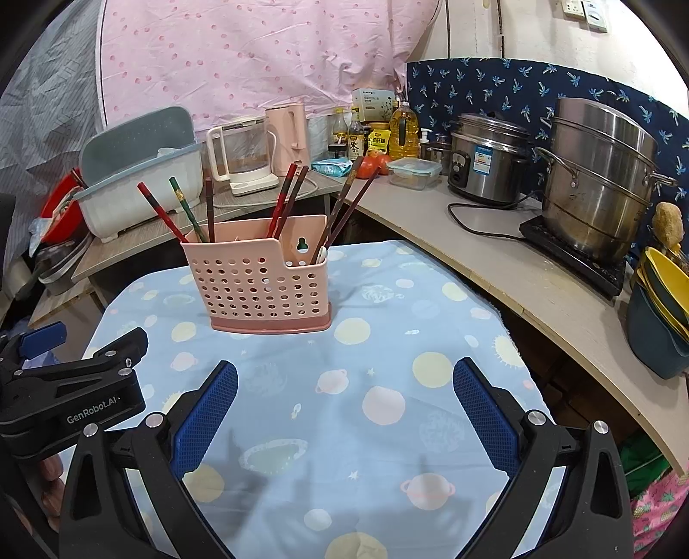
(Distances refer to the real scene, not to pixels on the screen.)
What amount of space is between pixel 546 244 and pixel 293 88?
0.989 m

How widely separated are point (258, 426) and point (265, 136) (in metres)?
0.841

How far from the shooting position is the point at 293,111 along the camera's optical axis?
675mm

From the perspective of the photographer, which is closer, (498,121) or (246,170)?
(498,121)

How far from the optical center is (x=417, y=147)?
88.2cm

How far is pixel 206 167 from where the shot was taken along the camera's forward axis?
2.195 feet

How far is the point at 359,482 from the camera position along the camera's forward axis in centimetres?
20.8

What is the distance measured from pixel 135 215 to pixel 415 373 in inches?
30.16

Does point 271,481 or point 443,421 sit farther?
point 443,421

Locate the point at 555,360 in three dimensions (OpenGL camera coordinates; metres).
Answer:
(0.440, -0.149, -0.420)

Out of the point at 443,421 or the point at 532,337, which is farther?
the point at 532,337

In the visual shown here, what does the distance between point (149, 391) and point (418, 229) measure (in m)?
0.573

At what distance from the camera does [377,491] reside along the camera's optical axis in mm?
199

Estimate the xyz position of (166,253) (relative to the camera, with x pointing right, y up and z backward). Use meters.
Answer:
(-0.503, 0.099, -0.620)

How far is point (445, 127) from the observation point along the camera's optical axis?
0.977 m

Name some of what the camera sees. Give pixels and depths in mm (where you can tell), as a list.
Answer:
- steel steamer pot [599,181]
- pink kettle [289,133]: 728 mm
- rice cooker [487,157]: 593 mm

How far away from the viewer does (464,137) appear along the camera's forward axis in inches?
24.23

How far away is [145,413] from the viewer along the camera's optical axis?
0.805ft
